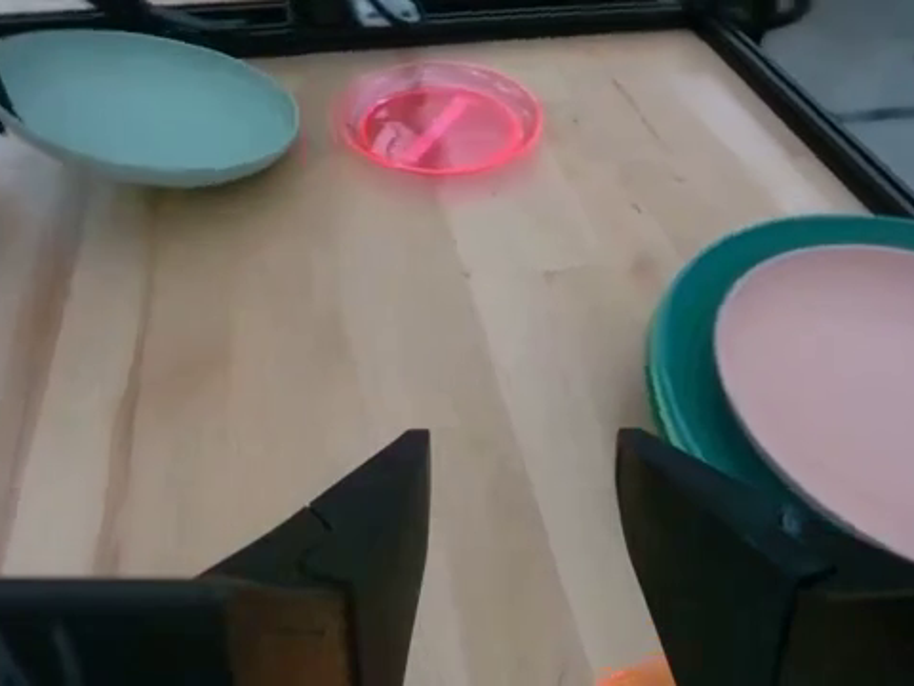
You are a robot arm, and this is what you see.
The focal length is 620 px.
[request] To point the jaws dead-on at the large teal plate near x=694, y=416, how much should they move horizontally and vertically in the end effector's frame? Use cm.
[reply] 9.1 centimeters to the right, 6.9 centimeters down
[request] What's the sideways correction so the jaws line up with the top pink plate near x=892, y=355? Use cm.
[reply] 21.2 centimeters to the right
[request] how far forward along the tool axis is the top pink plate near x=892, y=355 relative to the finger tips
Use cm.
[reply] 20.0 centimeters
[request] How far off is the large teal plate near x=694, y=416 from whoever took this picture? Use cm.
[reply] 27.1 centimeters
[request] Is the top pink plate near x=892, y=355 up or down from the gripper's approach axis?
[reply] down
